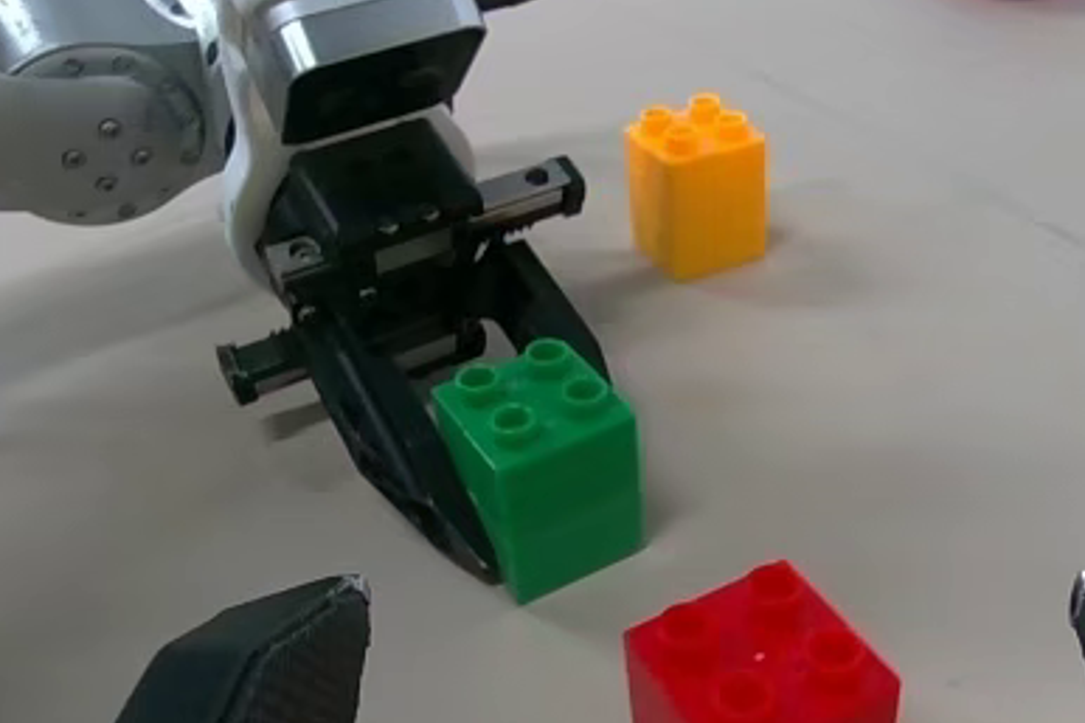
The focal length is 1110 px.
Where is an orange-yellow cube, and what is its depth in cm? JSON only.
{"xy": [698, 184], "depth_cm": 30.9}
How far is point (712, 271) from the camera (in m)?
0.323
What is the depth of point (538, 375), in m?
0.228
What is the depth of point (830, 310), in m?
0.303
